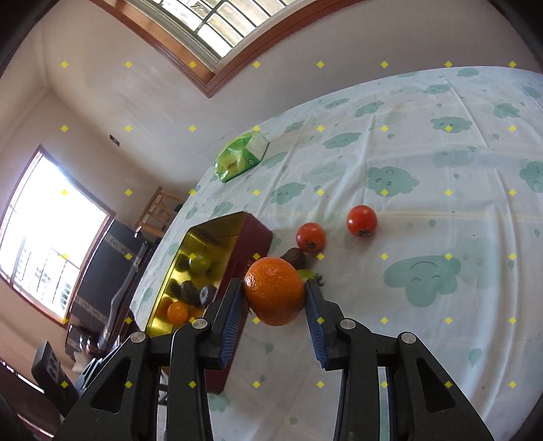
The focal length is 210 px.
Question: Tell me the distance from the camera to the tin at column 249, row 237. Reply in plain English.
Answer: Roughly 25.5 centimeters.

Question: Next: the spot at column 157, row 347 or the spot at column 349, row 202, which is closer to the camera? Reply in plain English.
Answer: Closer: the spot at column 157, row 347

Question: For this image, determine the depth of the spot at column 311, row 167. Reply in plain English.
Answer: Maybe 32.4 centimeters.

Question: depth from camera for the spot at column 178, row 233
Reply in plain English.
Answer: 56.6 centimeters, roughly.

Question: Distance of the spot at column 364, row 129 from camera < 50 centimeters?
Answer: Yes

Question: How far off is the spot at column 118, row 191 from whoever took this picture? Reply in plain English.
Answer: Estimated at 232.3 centimeters.

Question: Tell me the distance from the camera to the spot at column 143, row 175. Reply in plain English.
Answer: About 252.6 centimeters.

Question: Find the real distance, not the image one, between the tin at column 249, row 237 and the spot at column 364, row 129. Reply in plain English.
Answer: Best guess: 25.6 centimeters.

